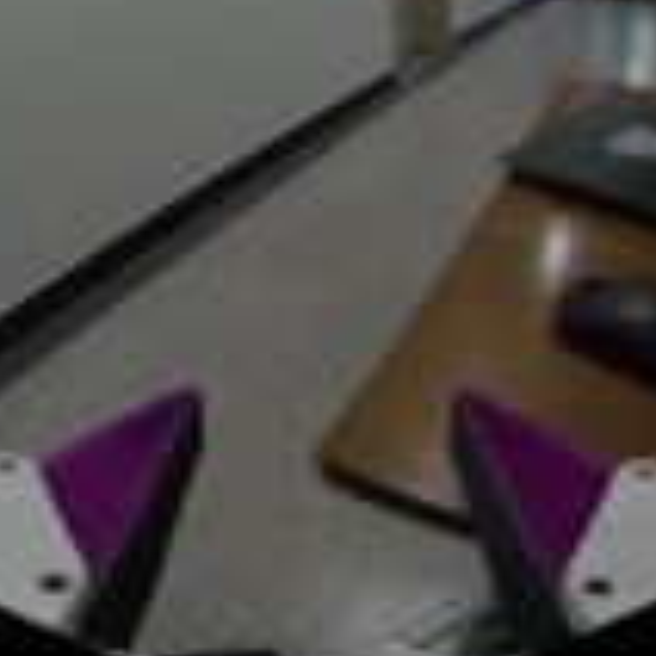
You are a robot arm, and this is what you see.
the brown wooden worktop at x=467, y=368 observed depth ... 0.32 m.
the floor at x=188, y=287 observed depth ... 1.72 m.
the point at x=139, y=331 observed depth ... 1.57 m.
the point at x=275, y=108 observed depth ... 2.25 m.
the point at x=448, y=133 observed depth ... 2.46 m.
the point at x=597, y=194 observed depth ... 0.43 m.
distance camera to the point at x=9, y=541 ... 0.08 m.
the point at x=405, y=46 depth (from camera) ... 3.41 m.
